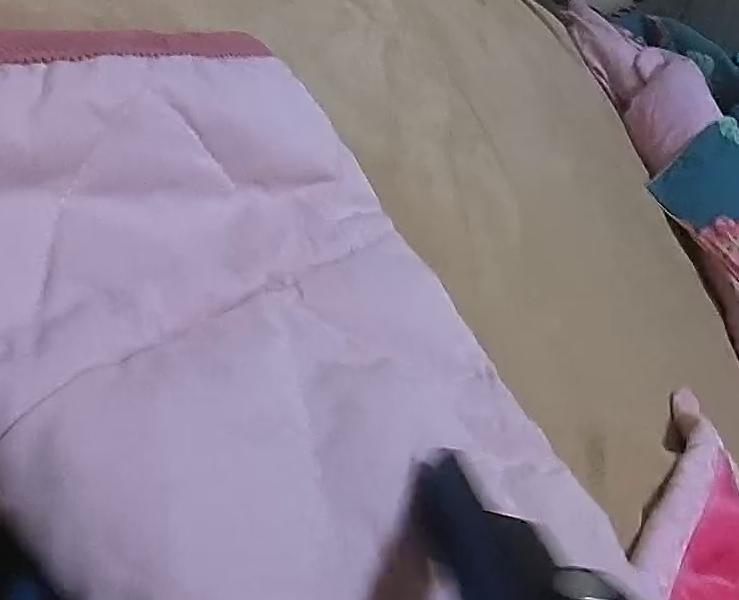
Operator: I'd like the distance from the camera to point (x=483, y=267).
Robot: 27.7 centimeters
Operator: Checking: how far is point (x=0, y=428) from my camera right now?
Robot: 7.8 centimeters
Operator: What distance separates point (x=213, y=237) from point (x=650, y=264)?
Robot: 61.4 centimeters
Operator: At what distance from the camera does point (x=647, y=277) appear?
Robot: 57.6 centimeters
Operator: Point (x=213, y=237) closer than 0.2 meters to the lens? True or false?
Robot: true
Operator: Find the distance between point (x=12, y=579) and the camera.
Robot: 7.3 centimeters
